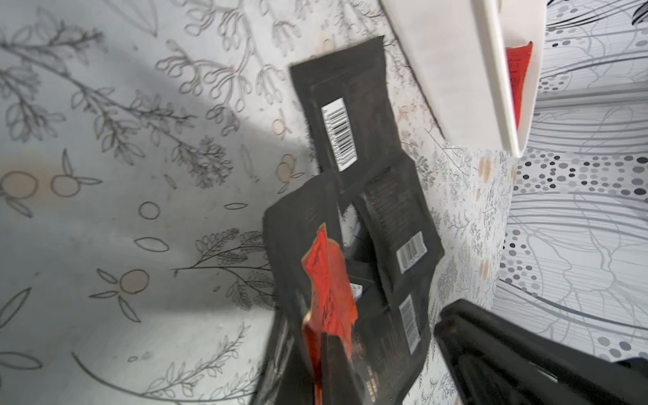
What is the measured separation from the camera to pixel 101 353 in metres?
0.087

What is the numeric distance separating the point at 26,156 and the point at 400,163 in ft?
0.643

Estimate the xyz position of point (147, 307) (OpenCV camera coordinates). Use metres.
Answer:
(-0.062, 0.034, 0.096)

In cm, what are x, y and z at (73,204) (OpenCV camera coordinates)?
(-7.3, 0.0, 7.7)

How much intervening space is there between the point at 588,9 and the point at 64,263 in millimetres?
807

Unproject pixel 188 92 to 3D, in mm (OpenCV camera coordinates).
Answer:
(-49, -38, 97)

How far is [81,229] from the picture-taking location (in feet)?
0.260

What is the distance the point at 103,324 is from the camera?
0.086 metres

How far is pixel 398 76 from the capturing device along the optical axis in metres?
0.210

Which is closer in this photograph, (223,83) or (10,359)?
(10,359)

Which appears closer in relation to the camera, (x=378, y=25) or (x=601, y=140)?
(x=378, y=25)

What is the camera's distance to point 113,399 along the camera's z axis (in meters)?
0.091

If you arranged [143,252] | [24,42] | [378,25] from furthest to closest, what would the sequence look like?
1. [378,25]
2. [143,252]
3. [24,42]

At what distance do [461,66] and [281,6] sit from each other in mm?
131

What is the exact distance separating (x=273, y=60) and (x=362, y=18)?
79 millimetres

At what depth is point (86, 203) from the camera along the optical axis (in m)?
0.079

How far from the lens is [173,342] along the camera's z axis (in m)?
0.104

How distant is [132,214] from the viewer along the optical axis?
8.9cm

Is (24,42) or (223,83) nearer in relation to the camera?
(24,42)

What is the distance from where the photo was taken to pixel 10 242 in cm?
6.9

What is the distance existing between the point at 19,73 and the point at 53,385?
0.268ft

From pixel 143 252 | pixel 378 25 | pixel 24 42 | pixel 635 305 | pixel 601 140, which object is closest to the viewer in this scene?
pixel 24 42

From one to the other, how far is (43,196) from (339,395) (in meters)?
0.092
